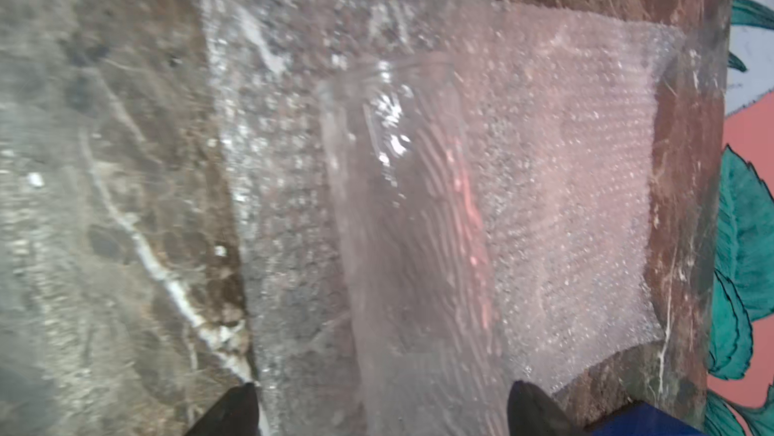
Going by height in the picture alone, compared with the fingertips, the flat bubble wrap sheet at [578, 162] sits higher.
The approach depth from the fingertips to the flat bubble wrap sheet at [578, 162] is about 227mm.
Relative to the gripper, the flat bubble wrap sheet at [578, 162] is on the right.
